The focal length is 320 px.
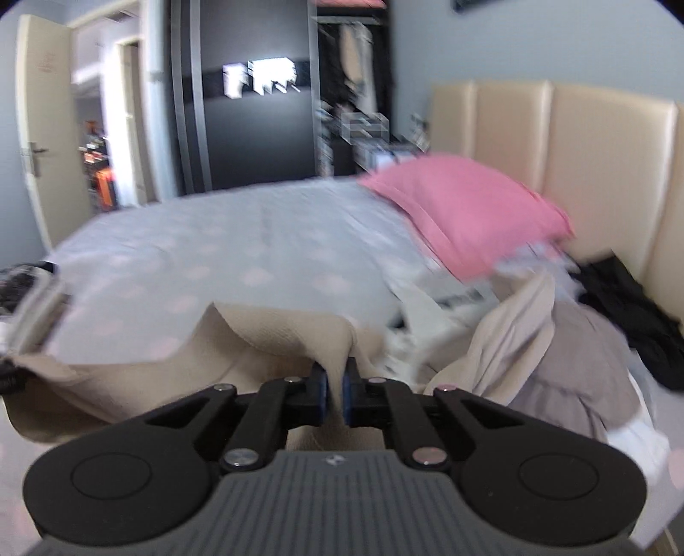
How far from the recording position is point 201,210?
1241mm

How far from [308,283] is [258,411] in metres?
0.63

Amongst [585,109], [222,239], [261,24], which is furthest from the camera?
[261,24]

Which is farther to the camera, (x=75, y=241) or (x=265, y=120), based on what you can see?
(x=265, y=120)

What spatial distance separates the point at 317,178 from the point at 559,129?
2.00m

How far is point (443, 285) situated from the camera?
68.1cm

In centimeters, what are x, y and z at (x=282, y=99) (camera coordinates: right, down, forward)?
(-42.1, -140.2, 207.6)

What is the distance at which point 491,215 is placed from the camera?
768 mm

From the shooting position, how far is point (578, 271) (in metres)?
0.69

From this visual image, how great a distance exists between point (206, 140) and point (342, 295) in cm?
213.2

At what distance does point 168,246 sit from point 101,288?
0.894 feet

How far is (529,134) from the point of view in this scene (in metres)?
0.84

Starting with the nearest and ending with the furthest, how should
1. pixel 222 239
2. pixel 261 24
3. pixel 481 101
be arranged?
pixel 222 239
pixel 481 101
pixel 261 24

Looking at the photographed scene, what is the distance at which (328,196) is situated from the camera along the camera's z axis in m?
1.31

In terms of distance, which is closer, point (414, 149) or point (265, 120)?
point (414, 149)

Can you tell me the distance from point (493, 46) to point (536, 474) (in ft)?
5.00

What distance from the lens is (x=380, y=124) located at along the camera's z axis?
235.9 cm

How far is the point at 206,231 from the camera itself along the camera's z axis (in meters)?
1.01

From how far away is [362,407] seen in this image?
8.5 cm

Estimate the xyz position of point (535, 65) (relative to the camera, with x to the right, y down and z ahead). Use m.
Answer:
(0.704, -0.791, 0.771)

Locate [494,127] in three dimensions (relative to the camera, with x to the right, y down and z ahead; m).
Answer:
(0.604, -0.618, 1.020)

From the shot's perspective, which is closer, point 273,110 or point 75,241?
point 75,241

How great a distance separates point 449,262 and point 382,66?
2.16 meters
